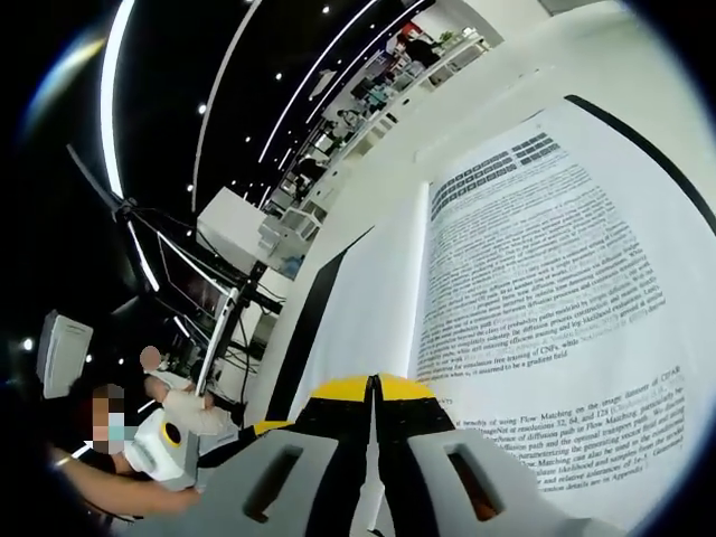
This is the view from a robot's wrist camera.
(1) If you measured straight from the point at (200, 156) to the point at (544, 378) with a ruler, what would you get?
Solution: Roughly 417.4 cm in a straight line.
(2) How far apart, point to point, are the point at (229, 234) and the point at (463, 139)?
Solution: Close to 446.2 cm.
(3) Work out how far the point at (317, 124) is from the camera's viewpoint.
Solution: Roughly 503.6 cm from the viewpoint.
(4) Estimate the distance from the camera to the point at (200, 156).
Solution: About 266.5 cm.
(5) Compared with the point at (544, 378), is the point at (463, 139) closer to the camera? True or false?
Solution: False.
